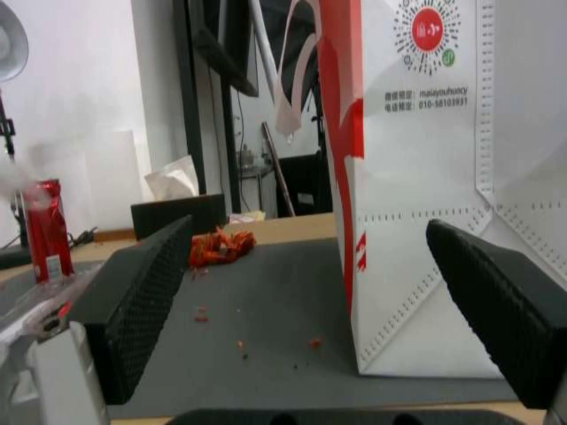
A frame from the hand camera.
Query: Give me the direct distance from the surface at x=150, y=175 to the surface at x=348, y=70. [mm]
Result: I get 671 mm.
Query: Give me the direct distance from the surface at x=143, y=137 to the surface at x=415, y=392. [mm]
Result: I get 858 mm.
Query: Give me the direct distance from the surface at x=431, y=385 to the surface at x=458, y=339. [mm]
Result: I get 35 mm.
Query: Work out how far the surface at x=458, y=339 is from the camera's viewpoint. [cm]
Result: That's 22.6 cm.
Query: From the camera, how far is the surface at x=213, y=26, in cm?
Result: It's roughly 88.9 cm from the lens.
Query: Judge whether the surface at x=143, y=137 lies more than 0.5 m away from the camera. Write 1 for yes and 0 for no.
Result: 1
